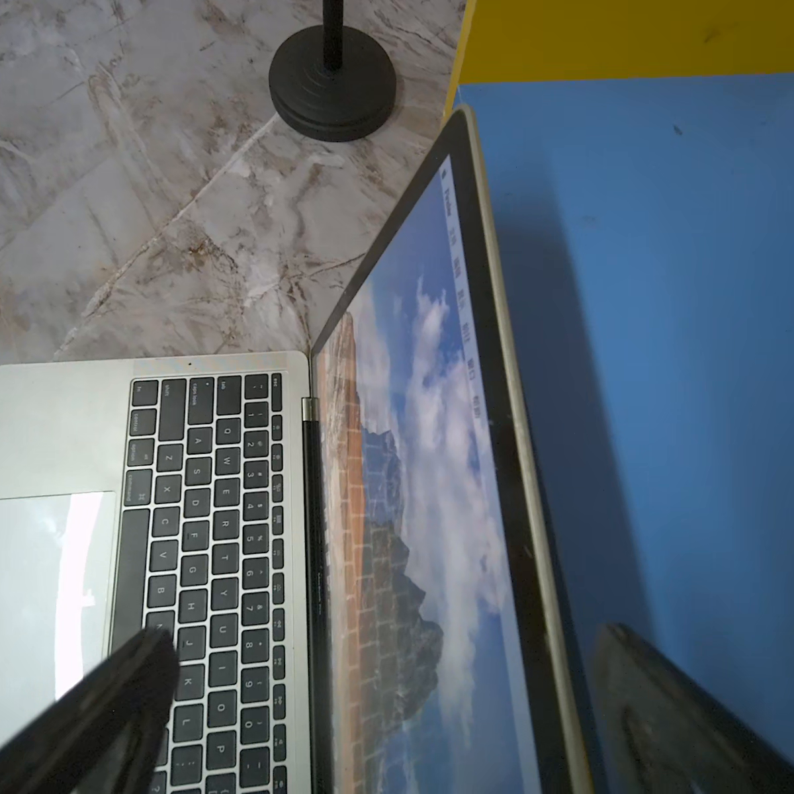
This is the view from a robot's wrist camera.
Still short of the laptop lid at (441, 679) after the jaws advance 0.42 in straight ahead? yes
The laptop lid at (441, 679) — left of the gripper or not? no
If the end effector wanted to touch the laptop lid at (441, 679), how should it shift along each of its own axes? right: 0.6 in, then down: 1.9 in, then forward: 0.9 in
